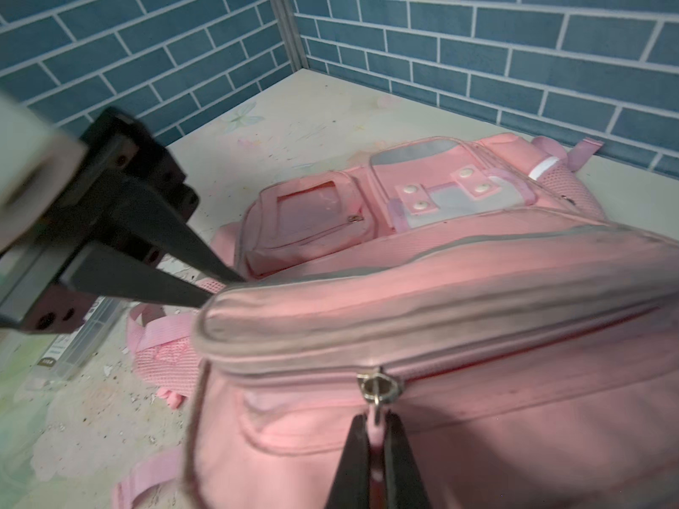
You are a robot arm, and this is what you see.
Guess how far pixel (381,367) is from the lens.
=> 9.5 cm
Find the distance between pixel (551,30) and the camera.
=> 33.9 cm
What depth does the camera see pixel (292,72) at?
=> 79.1 cm
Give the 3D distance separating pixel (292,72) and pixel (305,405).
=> 85.5 cm
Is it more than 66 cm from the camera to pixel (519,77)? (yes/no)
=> no
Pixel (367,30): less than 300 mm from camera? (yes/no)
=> no
